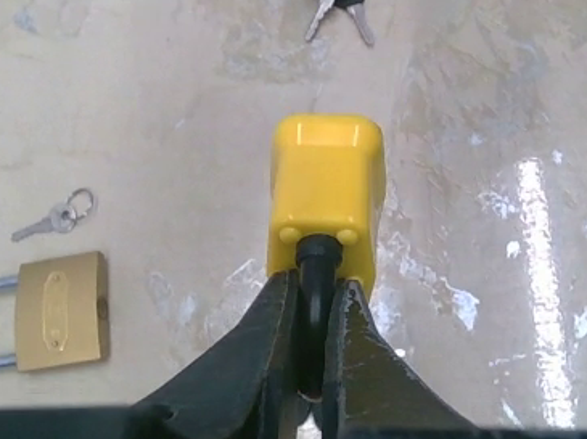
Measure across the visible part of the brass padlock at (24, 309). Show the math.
Real size ≈ 5.9 cm
Endpoints: (19, 273), (34, 368)
Apparent size = √((34 − 19)² + (368 − 273)²) = 96 px
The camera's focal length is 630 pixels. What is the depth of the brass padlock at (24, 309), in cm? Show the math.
Distance from the camera = focal length × real size / apparent size = 630 × 5.9 / 96 = 38.7 cm
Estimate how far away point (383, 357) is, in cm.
9.6
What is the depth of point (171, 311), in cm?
38.4
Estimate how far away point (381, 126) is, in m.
0.423
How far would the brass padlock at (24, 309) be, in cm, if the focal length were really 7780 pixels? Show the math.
Distance from the camera = focal length × real size / apparent size = 7780 × 5.9 / 96 = 478.1 cm
